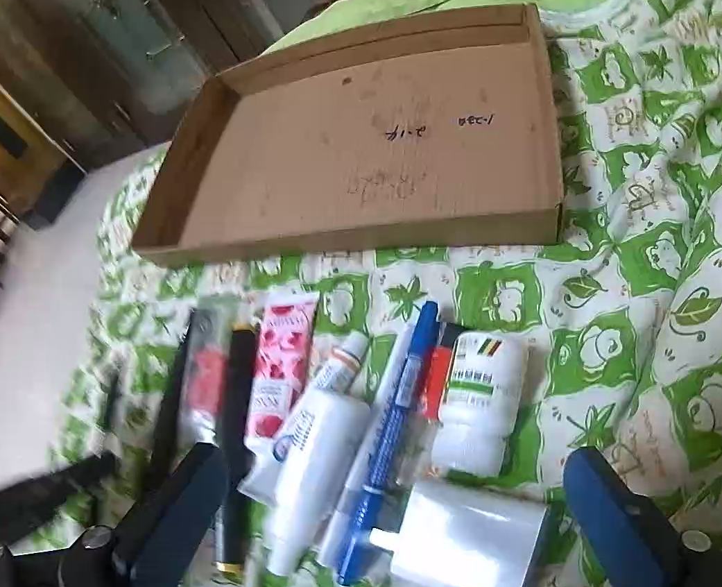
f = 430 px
- estimated depth of pixel (606,432): 14.9 cm
- closer one (pixel (329,447), pixel (212,68)): Pixel (329,447)
- shallower of pixel (390,266) and pixel (575,370): Pixel (575,370)
- pixel (497,28) distance to camera: 27.7 cm
